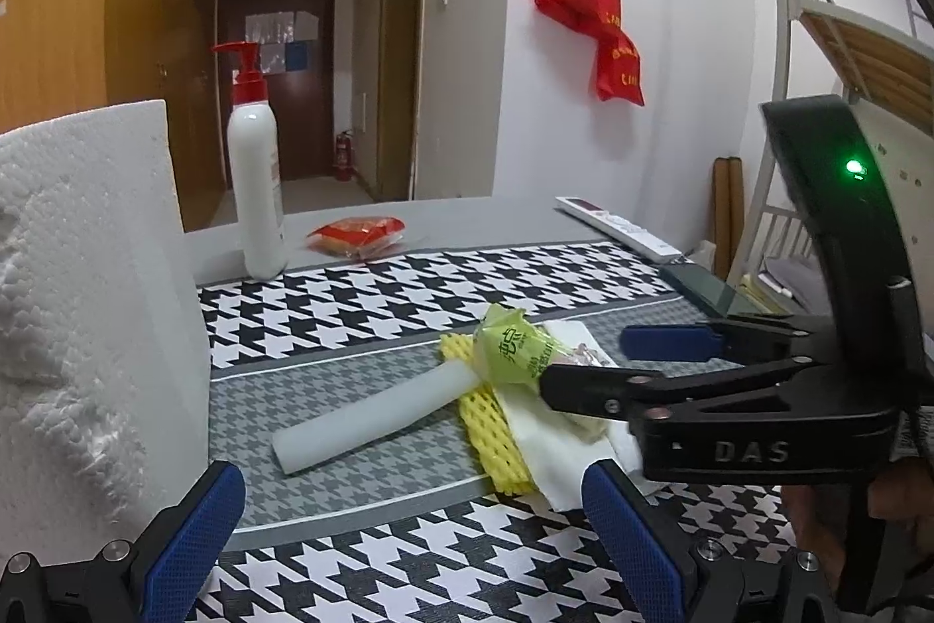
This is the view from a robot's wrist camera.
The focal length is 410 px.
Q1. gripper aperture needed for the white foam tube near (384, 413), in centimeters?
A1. 2.1 cm

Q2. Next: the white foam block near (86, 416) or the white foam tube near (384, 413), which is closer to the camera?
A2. the white foam block

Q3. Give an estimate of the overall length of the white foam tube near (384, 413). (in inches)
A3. 4.2 in

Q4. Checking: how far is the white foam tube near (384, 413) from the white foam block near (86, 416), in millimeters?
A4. 140 mm

